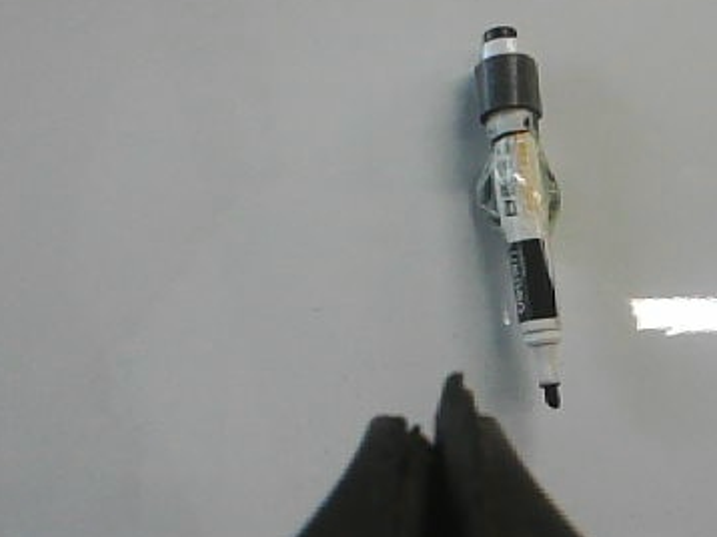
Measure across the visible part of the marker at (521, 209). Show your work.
Actual span ≈ 13.8 cm
Edges: (489, 30), (558, 408)
Span in the image = √((558 - 489)² + (408 - 30)²) = 384 px
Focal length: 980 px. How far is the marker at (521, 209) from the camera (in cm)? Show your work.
Distance = focal length · actual span / span in the image = 980 · 13.8 / 384 = 35.2 cm
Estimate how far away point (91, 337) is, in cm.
36.5
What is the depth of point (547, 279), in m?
0.341
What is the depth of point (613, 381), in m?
0.364
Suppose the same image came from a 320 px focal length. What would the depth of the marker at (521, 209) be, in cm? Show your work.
Distance = focal length · actual span / span in the image = 320 · 13.8 / 384 = 11.5 cm
